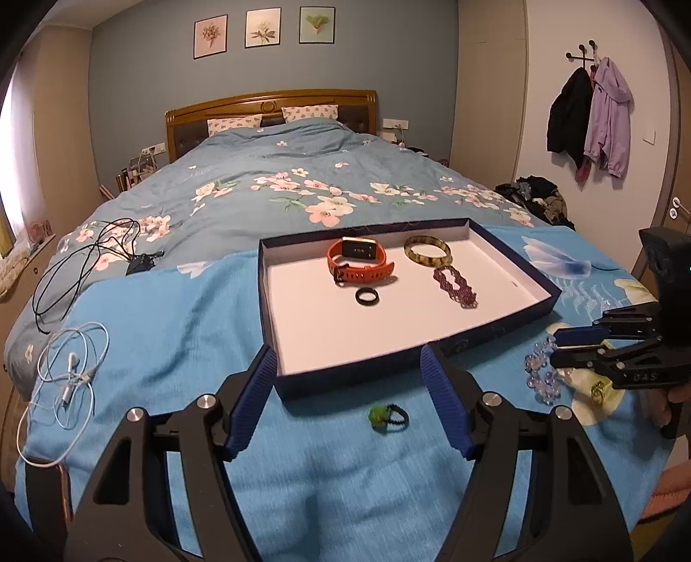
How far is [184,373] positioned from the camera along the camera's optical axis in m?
0.173

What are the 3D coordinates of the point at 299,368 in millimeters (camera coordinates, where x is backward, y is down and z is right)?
(-190, 67, -37)

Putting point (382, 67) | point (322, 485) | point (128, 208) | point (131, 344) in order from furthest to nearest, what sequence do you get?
point (382, 67) → point (128, 208) → point (131, 344) → point (322, 485)

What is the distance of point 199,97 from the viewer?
1.557m

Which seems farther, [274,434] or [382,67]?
[382,67]

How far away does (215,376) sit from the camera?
0.576 ft

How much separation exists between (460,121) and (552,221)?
147.4 cm

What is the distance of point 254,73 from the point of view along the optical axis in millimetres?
1579

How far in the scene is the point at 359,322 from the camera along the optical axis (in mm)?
232

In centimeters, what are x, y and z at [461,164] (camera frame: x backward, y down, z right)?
(-227.1, -112.2, 110.3)

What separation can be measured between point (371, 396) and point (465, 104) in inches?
105.74

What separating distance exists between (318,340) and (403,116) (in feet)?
8.168

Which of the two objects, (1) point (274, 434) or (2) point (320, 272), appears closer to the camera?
(1) point (274, 434)

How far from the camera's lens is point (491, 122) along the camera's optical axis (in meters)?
1.709

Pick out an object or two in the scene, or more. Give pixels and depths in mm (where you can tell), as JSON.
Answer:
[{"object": "orange watch", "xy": [361, 261]}, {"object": "dark blue tray", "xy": [368, 373], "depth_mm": 173}, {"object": "black ring", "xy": [368, 298]}, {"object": "tortoiseshell bangle", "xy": [427, 252]}, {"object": "green-topped ring", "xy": [386, 416]}]

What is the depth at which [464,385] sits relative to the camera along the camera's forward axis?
0.267ft

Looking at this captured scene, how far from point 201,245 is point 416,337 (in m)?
0.418

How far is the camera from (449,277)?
28.9cm
